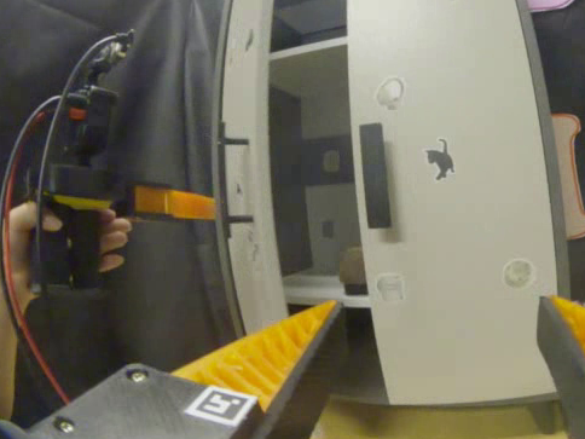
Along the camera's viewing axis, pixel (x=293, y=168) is 86.2 cm out.
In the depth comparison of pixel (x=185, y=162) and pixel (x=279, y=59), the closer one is pixel (x=279, y=59).
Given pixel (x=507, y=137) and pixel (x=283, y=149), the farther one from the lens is pixel (x=283, y=149).
